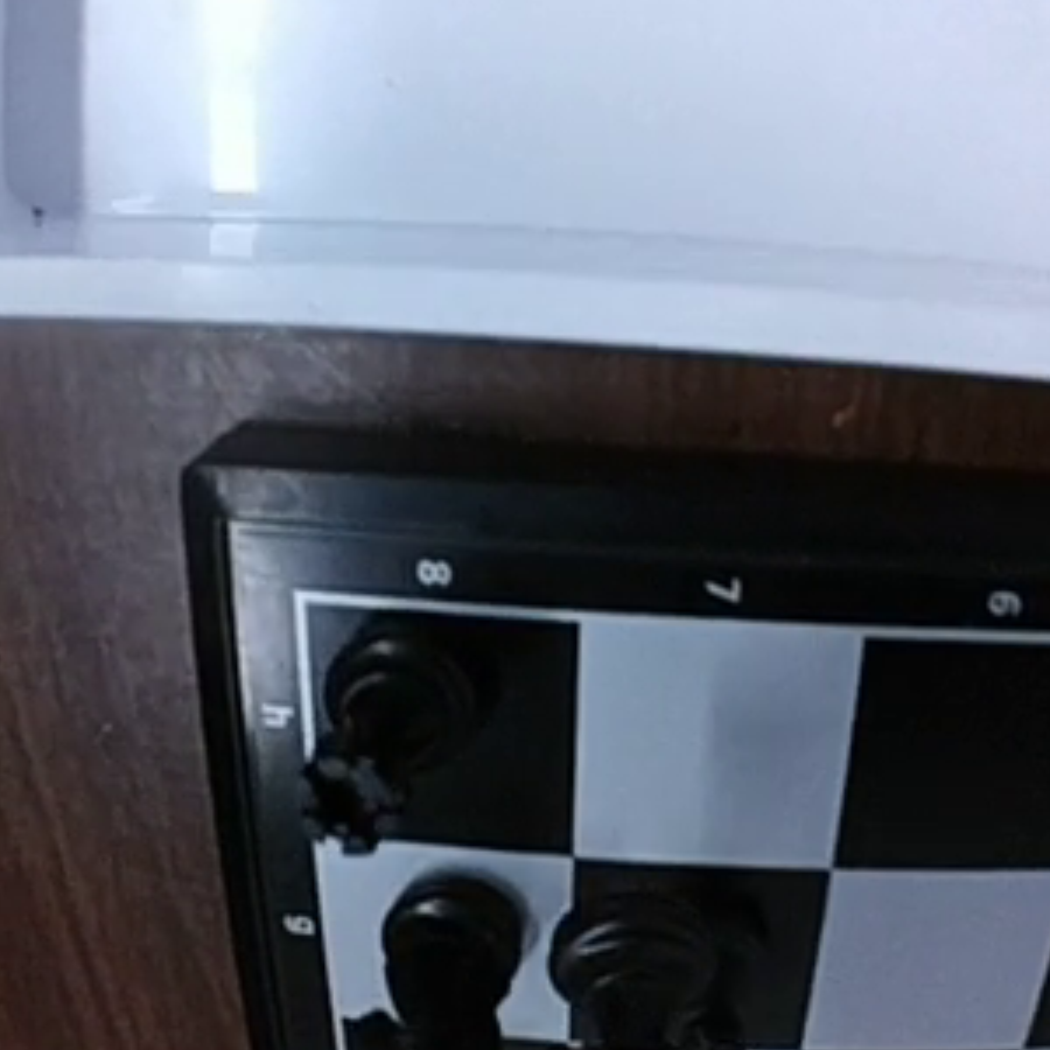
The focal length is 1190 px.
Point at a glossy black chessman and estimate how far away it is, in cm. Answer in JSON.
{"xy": [404, 705], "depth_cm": 12.5}
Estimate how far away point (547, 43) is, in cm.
12.5
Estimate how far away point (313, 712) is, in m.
0.14
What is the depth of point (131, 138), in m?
0.13
